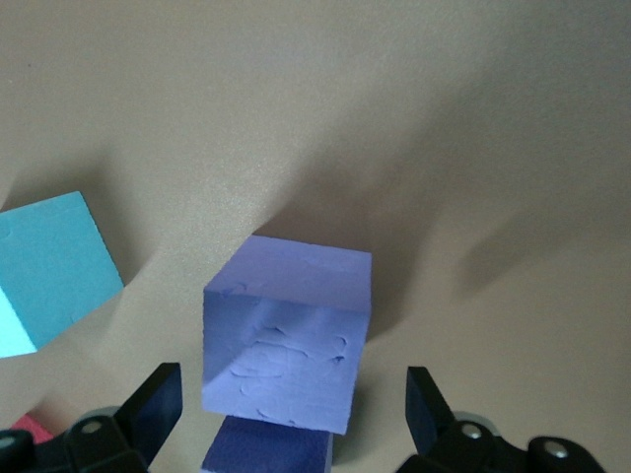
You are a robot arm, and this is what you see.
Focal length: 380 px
[request] Sweeping your eyes across the image from left to right, which do you reach first, the light blue block at (57, 270) or the purple block at (288, 303)?
[reply] the light blue block
[request] Were this image turned on its side clockwise, would the light blue block at (57, 270) be shown above or below the purple block at (288, 303)?
[reply] above
[request] Turn the image a quarter turn anticlockwise: which of the blue-purple block at (248, 445) or the light blue block at (57, 270) is then nearer the left-hand edge?
[reply] the light blue block
